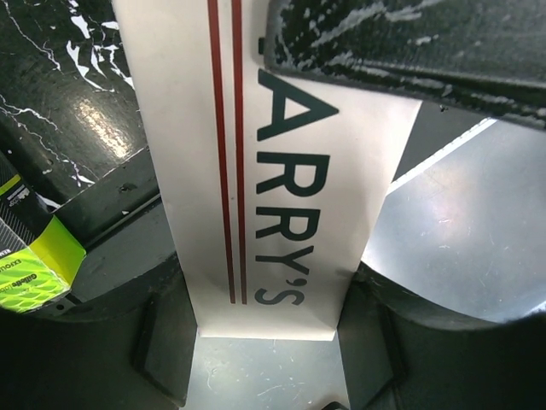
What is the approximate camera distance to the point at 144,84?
0.215 feet

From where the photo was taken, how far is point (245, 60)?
0.061 m

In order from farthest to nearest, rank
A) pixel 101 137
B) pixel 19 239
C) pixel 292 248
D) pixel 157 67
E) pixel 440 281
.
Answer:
1. pixel 440 281
2. pixel 101 137
3. pixel 19 239
4. pixel 292 248
5. pixel 157 67

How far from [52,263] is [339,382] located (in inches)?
15.12

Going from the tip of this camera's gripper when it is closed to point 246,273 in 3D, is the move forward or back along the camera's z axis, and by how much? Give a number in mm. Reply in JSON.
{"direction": "back", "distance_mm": 43}

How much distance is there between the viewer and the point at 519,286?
0.465 m

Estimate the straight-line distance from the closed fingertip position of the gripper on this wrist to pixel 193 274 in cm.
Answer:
4.8

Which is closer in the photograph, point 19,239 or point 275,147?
point 275,147

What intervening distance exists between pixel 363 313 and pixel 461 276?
0.395 meters

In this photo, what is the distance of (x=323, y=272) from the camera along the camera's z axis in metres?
0.105

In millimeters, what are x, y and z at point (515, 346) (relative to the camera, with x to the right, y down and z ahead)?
(31, 18, 42)

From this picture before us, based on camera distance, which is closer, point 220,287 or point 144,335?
point 144,335

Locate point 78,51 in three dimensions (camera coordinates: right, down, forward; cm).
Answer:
(-13.5, -10.8, 22.8)

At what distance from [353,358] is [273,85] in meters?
0.087

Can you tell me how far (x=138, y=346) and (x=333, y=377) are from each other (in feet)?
1.427

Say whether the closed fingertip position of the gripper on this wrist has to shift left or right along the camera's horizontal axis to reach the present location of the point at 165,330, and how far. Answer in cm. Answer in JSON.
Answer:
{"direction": "left", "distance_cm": 2.7}

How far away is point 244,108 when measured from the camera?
0.221 ft

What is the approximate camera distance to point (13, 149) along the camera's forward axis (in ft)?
0.795

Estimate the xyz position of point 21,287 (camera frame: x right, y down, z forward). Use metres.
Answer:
(-0.179, 0.056, 0.233)

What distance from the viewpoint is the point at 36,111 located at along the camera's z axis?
236mm

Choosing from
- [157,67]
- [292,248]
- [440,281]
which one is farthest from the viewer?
[440,281]

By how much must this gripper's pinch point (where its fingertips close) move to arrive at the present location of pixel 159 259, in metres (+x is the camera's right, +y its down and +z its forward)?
(-0.104, 0.028, 0.157)

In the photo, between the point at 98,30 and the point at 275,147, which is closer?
the point at 275,147

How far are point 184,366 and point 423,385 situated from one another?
0.246ft

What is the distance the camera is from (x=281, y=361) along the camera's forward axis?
15.88 inches

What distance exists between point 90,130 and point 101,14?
3.16 inches

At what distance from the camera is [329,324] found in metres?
0.128
